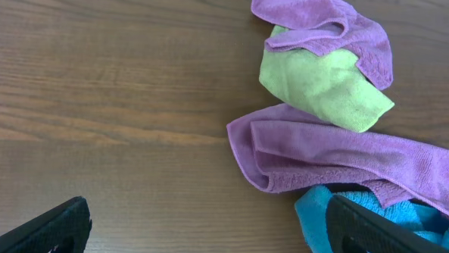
**Question:** Could you work out the full three-part move from my fingertips to the blue cloth at <419, 217> in cm? Just the number. Positive means right and up and forward.
**Answer:** 26, -15, 15

